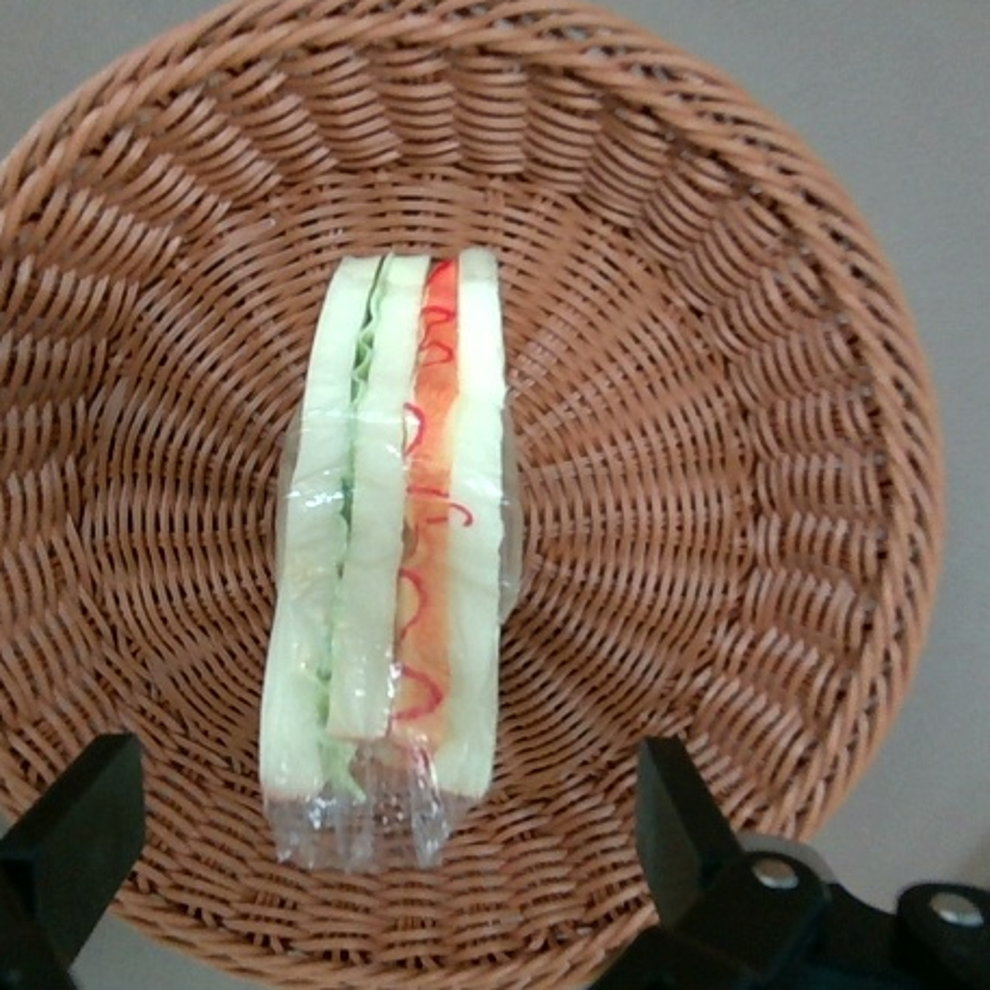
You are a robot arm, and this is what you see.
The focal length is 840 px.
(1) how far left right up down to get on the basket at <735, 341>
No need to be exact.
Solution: Right 10 centimetres, up 8 centimetres.
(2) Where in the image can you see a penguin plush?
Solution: There isn't a penguin plush in this view.
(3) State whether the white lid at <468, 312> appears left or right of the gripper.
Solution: I can't spot any white lid.
